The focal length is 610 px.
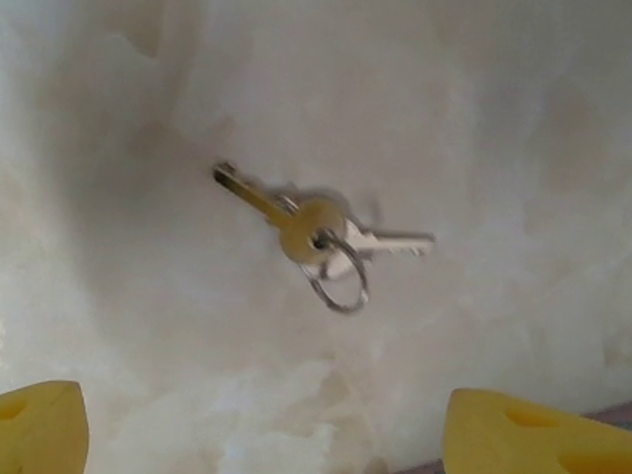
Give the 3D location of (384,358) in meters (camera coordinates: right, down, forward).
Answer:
(0.016, 0.028, 0.149)

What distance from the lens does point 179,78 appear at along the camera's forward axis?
10.0 cm

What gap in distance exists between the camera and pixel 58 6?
3.51 inches

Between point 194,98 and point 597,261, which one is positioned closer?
point 194,98

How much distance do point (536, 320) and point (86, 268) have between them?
107 mm

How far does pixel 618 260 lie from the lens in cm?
15.2

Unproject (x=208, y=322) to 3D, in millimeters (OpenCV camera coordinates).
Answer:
(-23, 18, 130)

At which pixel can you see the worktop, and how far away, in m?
[8, 47], 0.090 m

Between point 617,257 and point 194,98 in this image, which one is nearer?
point 194,98

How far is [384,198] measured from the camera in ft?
0.408

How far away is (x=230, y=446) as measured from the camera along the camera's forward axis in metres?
0.152

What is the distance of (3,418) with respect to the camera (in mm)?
78

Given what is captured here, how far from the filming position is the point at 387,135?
0.384ft

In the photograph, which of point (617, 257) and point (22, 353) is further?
point (617, 257)

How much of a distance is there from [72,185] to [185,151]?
2.1 cm

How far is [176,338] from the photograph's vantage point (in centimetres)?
13.0

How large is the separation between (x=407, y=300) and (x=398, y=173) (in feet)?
0.108

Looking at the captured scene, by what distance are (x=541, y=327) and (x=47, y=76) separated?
12.7 cm
